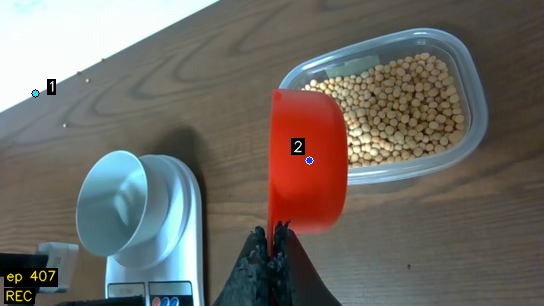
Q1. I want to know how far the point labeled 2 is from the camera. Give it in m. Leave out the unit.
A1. 0.103

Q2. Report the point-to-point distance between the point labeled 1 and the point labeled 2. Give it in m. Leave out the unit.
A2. 0.787

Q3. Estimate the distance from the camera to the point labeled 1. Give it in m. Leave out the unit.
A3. 0.650

